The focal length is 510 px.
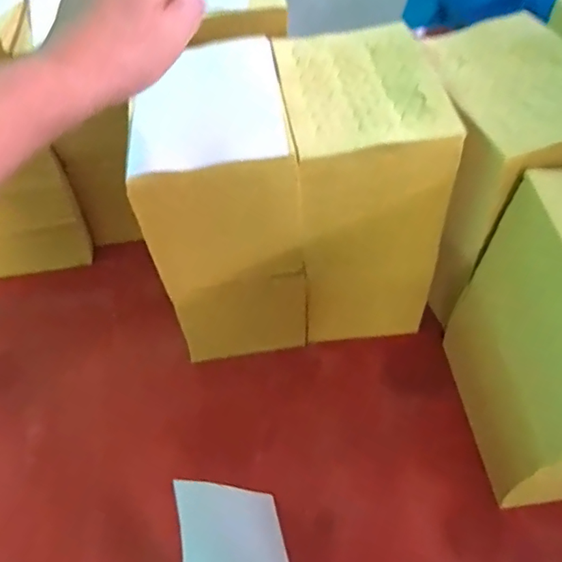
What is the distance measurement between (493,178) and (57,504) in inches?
17.81

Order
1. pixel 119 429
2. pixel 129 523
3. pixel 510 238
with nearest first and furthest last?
pixel 510 238 < pixel 129 523 < pixel 119 429

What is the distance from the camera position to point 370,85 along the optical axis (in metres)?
0.40

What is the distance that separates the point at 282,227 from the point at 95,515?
0.975ft

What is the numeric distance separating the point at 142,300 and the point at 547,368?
400 mm

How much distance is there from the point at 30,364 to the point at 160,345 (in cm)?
13.2

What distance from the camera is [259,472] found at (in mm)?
449

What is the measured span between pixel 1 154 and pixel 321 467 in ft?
1.13

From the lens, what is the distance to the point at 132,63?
28.8cm

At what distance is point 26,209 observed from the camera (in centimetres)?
51.6

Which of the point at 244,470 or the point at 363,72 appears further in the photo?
the point at 244,470

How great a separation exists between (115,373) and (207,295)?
15.2 cm

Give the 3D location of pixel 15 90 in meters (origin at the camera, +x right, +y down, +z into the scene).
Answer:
(-0.131, -0.094, 0.250)

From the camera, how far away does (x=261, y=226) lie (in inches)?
15.32

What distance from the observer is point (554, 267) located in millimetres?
326

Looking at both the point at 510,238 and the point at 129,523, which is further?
the point at 129,523

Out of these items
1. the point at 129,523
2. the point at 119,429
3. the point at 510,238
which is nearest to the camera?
the point at 510,238

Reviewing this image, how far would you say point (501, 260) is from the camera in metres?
0.39

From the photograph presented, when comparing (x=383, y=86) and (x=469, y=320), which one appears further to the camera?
(x=469, y=320)

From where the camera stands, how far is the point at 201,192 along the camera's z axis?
355 mm

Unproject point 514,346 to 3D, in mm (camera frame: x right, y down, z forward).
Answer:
(176, 50, 384)

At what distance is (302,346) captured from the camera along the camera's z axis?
0.52m

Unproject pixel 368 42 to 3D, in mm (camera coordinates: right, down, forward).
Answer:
(73, -202, 428)
